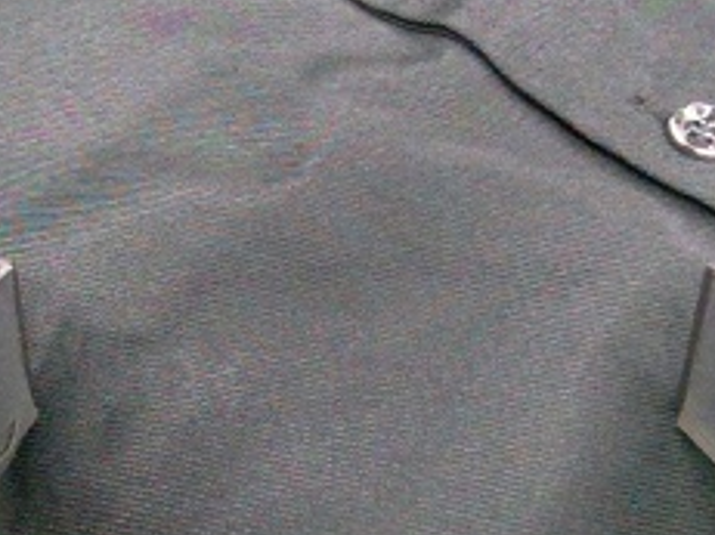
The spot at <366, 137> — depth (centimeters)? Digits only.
11.3

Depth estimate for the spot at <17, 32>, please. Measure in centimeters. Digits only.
11.8

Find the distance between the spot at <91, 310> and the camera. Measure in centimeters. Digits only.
9.6

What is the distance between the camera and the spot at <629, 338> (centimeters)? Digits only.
10.2

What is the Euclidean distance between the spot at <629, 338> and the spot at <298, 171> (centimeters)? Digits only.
5.6

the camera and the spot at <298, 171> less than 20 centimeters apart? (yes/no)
yes

